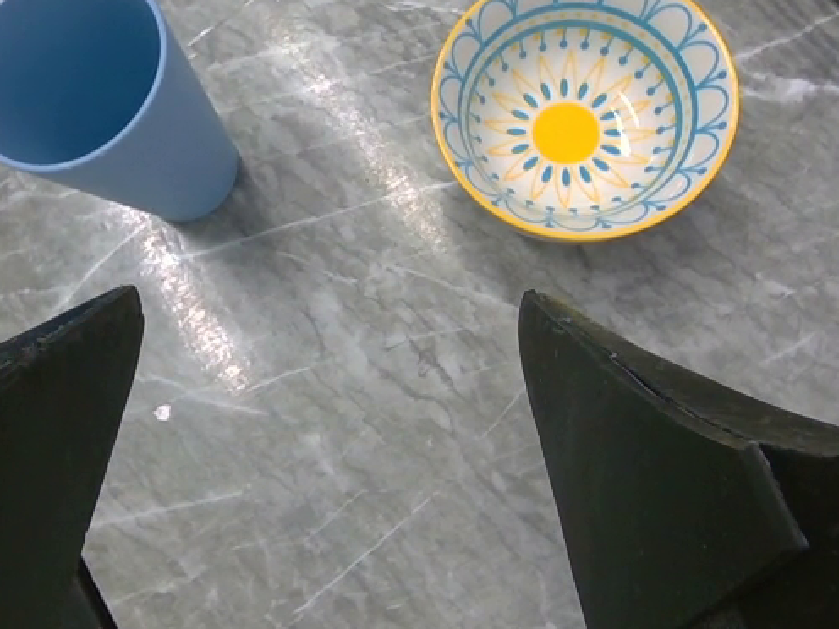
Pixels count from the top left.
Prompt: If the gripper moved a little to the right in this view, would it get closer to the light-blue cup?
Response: no

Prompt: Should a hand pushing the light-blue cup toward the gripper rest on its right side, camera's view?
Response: no

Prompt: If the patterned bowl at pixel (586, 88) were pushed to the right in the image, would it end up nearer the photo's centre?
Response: no

